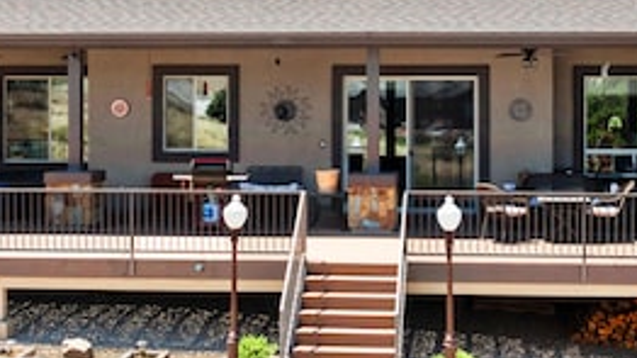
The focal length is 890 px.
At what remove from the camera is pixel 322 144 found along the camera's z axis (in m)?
14.8

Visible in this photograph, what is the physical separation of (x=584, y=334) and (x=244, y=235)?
15.8 feet

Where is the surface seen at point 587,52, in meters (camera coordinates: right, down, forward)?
(4.48, -2.10, 14.43)

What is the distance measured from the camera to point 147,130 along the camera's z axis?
15.3 metres

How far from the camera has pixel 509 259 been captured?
10.7 m

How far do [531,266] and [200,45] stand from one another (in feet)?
18.1

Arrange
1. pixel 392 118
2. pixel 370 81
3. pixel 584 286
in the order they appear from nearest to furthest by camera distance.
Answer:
pixel 584 286
pixel 370 81
pixel 392 118

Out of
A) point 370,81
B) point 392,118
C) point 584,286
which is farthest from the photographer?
point 392,118

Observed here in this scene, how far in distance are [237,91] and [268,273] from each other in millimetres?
4909

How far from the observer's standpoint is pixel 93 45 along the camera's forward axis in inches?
507

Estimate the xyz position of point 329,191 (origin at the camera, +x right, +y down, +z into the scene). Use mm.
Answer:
(176, 164, 13303)

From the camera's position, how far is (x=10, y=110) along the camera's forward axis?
635 inches

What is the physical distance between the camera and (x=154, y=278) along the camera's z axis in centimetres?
1112

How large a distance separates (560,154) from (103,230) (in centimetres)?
727

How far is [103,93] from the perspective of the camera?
1534cm

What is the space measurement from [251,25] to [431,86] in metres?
3.41

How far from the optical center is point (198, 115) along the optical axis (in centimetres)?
1517

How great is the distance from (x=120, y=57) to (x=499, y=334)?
308 inches

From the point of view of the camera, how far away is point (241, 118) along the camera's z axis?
15.0 meters

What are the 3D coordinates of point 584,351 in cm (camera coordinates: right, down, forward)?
(339, 219, 1136)

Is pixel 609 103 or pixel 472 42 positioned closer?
pixel 472 42

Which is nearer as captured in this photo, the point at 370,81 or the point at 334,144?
the point at 370,81

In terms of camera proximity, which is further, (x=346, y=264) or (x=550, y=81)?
(x=550, y=81)
